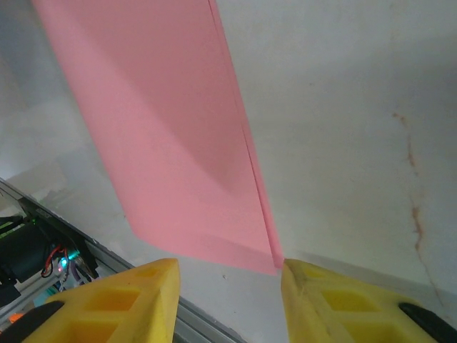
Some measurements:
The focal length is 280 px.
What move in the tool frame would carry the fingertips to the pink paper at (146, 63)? Left by 3.1cm, up by 6.2cm and forward by 3.8cm
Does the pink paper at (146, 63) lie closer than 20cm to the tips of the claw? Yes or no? Yes
